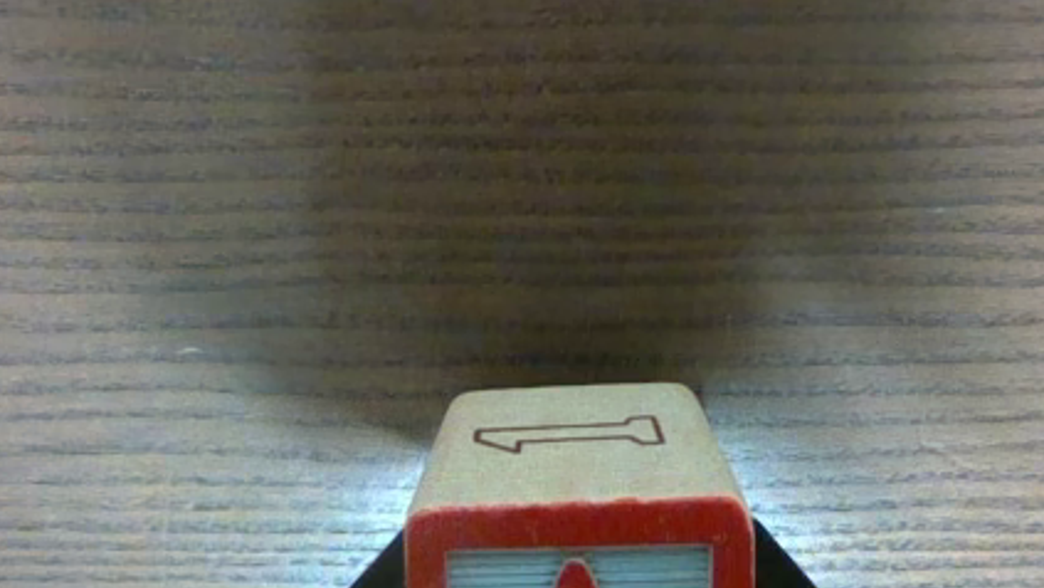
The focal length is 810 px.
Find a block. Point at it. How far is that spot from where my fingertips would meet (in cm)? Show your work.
Where the fingertips would meet: pixel (558, 569), depth ≈ 9.5 cm
Block: pixel (578, 522), depth ≈ 6.8 cm
Ahead = object depth - fingertip depth = 6.8 - 9.5 = -2.7 cm
Right of the fingertips ≈ 0.2 cm
Down from the fingertips ≈ -1.4 cm
Distance = sqrt(ahead^2 + right^2 + down^2) = sqrt((-2.7)^2 + 0.2^2 + (-1.4)^2) = 3.0 cm
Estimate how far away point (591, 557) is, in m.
0.068
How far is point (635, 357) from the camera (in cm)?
10.9
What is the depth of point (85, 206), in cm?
10.2
